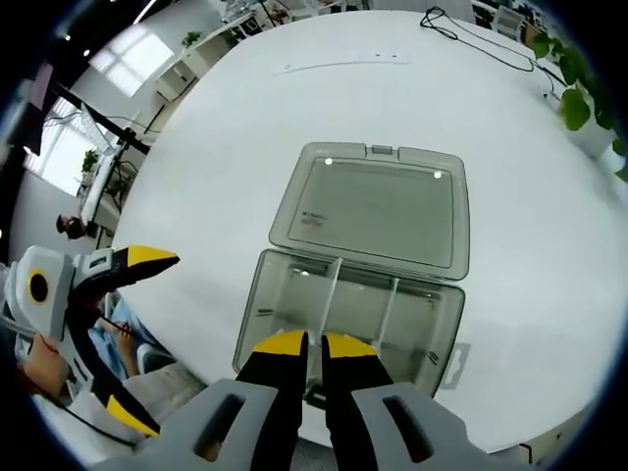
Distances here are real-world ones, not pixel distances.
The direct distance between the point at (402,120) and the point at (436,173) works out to 102 millimeters.
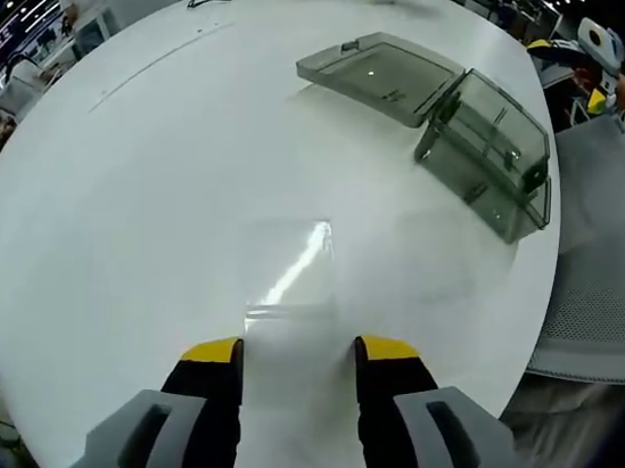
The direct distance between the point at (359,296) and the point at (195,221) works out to 113 millimeters.
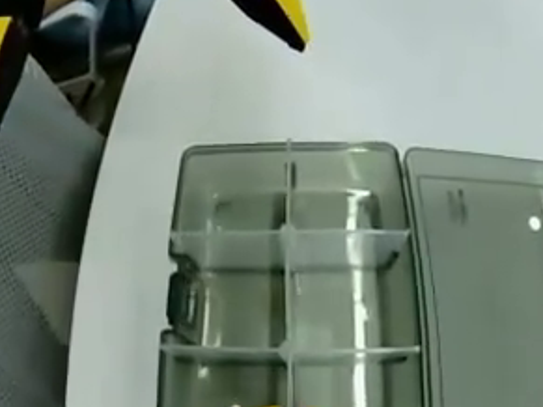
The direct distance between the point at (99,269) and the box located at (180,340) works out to 90 millimeters.
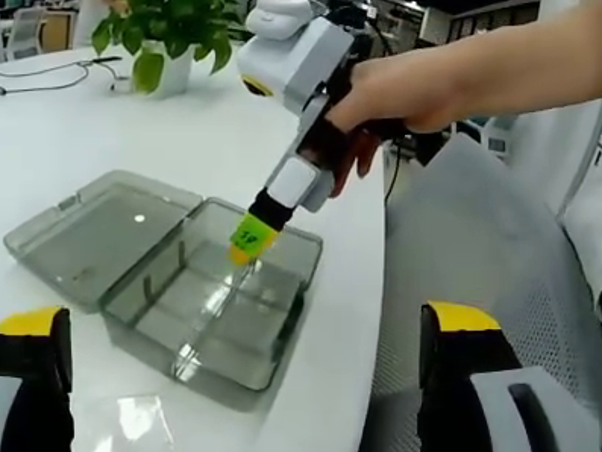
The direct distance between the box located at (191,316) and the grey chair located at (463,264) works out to 251 millimeters.
